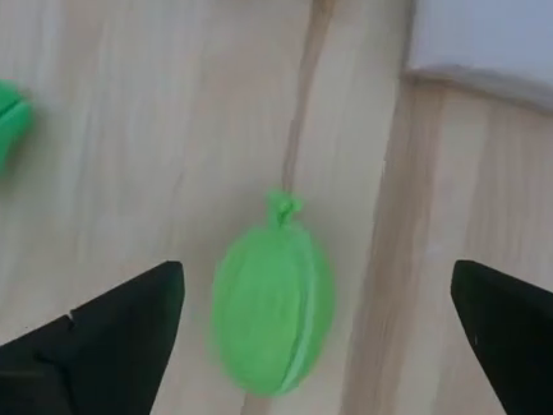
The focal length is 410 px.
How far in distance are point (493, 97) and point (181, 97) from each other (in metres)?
0.149

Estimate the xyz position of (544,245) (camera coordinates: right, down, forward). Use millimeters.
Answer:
(133, 19, 200)

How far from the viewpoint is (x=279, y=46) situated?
193 mm

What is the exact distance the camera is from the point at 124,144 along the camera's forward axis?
0.190 meters

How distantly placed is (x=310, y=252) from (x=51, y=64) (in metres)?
0.144

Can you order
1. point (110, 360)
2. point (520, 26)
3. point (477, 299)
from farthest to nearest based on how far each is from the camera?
point (520, 26) > point (477, 299) > point (110, 360)

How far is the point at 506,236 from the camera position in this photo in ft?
0.653

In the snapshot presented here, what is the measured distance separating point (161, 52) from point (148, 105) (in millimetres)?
25

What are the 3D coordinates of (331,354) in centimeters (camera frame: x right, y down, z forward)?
(2.6, 7.0, 19.6)

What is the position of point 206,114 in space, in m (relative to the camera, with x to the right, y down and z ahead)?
(-0.032, -0.043, 0.192)

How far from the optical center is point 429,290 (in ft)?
0.649

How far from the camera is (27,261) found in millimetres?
189

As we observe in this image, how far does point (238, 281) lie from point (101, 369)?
0.095 meters

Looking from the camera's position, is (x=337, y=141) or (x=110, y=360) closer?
(x=110, y=360)

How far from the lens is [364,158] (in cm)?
19.5

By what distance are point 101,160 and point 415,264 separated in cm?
15.5

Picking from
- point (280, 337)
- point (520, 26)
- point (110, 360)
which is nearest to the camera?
point (110, 360)

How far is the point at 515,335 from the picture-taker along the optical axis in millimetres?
82

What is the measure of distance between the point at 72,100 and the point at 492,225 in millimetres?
206

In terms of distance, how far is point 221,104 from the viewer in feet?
0.630

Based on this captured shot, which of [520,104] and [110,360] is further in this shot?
[520,104]

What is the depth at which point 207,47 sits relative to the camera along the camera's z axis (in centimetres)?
19.1
